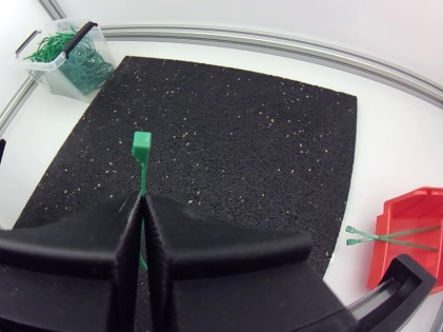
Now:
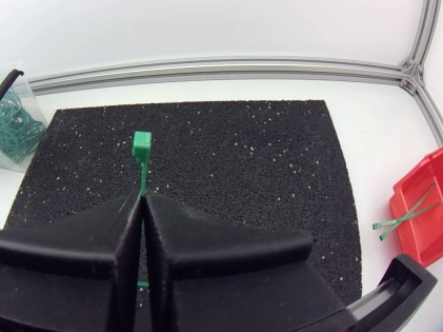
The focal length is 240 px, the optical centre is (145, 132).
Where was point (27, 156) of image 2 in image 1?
[94, 90]
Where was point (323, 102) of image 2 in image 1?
[355, 98]
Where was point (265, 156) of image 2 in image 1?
[281, 130]
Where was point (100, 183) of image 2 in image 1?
[145, 120]
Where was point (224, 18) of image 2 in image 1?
out of view
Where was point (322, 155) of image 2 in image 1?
[333, 146]
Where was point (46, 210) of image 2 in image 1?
[99, 134]
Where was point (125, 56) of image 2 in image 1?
[190, 18]
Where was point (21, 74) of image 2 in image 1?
[95, 25]
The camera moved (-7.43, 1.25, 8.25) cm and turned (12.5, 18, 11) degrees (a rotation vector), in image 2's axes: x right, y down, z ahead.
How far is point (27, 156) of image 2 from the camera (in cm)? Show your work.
Match in image 1: (94, 90)
Lens distortion: too large to triangulate
Depth by eye ≈ 46.9 cm
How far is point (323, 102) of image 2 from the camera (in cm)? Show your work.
Match in image 1: (355, 98)
Lens distortion: too large to triangulate
Depth by eye ≈ 37.5 cm
